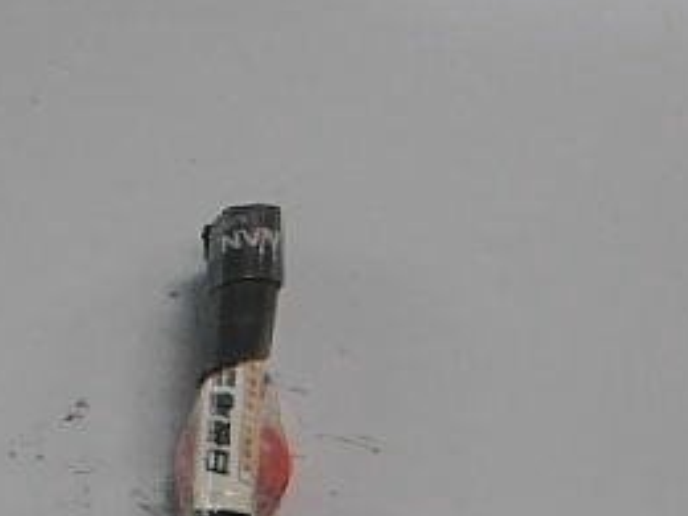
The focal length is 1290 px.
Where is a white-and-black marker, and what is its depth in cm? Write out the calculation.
Location: (242, 244)
Edges: (190, 455), (256, 460)
Size in the image = √((256 - 190)² + (460 - 455)²) = 66 px
Actual size ≈ 1.6 cm
Depth = focal length · actual size / size in the image = 1290 · 1.6 / 66 = 31.3 cm
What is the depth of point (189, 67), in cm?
35.5
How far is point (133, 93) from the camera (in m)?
0.353
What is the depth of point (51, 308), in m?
0.340
